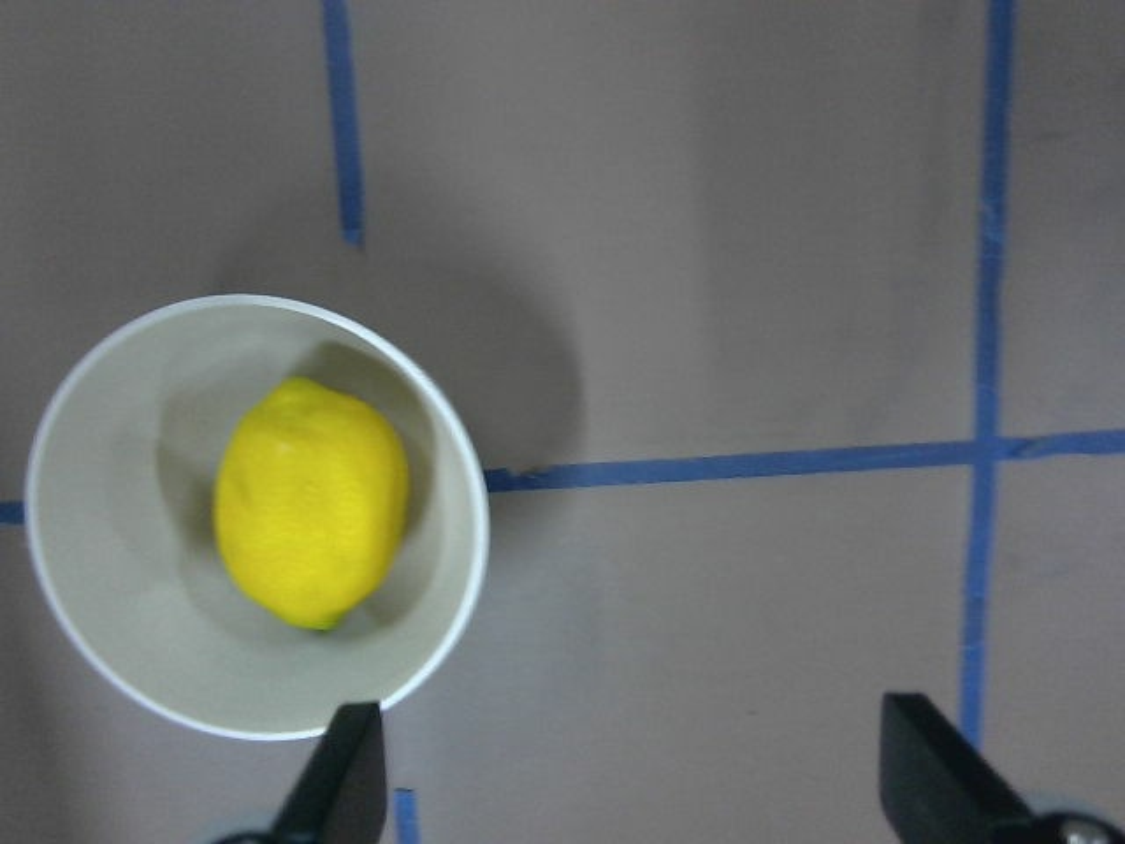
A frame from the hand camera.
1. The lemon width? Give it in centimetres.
Around 6.5 cm across.
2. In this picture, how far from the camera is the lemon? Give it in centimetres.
Roughly 27.0 cm from the viewpoint.
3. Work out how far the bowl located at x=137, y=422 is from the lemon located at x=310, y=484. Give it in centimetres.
It comes to 7.5 cm.
